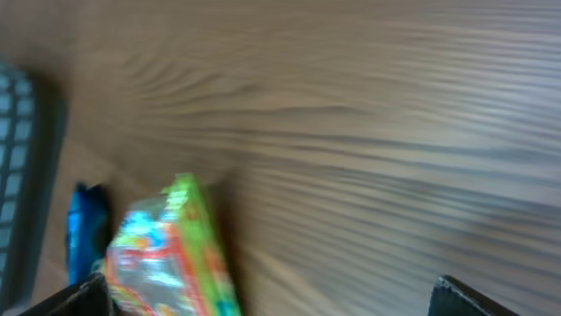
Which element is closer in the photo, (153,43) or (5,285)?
(153,43)

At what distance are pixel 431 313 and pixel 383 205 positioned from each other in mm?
136

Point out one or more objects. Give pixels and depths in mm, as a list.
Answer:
- green Haribo bag [180,269]: 266 mm
- blue wrapped bar [85,234]: 368 mm

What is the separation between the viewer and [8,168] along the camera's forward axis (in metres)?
0.429

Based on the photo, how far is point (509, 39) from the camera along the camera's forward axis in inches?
7.62

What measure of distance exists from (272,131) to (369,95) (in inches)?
3.08

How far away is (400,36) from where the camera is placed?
226mm

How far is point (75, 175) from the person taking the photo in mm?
455

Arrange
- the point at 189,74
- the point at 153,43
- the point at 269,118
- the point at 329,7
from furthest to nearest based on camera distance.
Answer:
the point at 153,43, the point at 189,74, the point at 269,118, the point at 329,7

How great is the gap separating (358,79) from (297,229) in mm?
110

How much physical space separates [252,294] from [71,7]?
0.437 meters

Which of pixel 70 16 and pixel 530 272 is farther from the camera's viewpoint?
pixel 70 16

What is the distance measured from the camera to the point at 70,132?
464 mm

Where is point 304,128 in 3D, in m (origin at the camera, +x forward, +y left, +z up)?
(0.263, -0.017, 0.021)

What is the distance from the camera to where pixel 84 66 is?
450 mm

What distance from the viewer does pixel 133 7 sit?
1.284 ft

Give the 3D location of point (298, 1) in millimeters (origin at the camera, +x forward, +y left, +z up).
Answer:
(269, -13, 113)

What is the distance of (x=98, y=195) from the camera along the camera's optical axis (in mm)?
396
